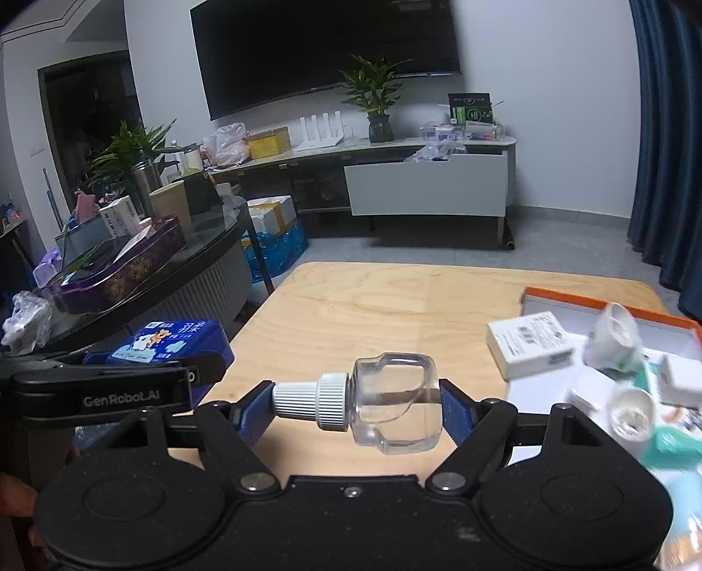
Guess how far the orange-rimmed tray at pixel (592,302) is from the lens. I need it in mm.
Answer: 274 millimetres
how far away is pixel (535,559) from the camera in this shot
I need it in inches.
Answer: 1.3 inches
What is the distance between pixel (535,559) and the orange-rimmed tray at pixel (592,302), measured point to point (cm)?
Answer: 32.8 centimetres
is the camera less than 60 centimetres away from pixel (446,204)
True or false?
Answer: false
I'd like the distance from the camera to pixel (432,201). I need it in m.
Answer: 1.121 metres
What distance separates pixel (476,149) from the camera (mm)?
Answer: 1039 millimetres
